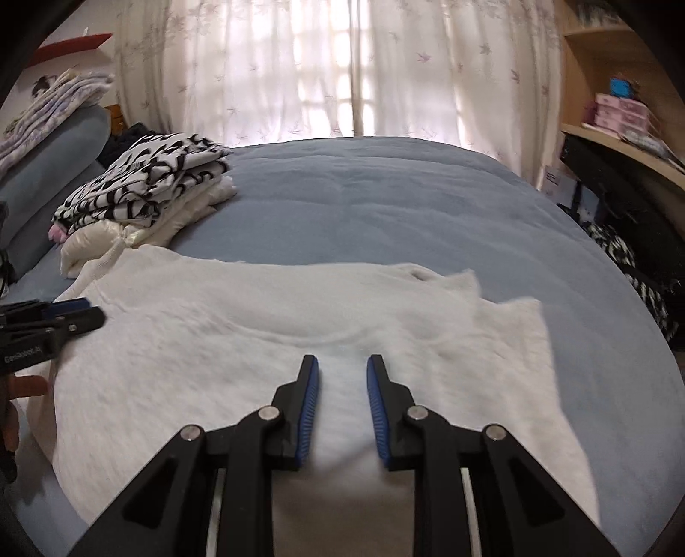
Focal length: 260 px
Taking depth into account, point 333,128 and point 292,435 are 1246 millimeters apart.
Compared with point 294,348, point 539,139 is farther from the lens by 586 millimeters.
Measured in 3D, the distance from point 294,348 to point 539,139 is 1224 millimeters.
The range from the camera to point 144,395 is 92 millimeters.
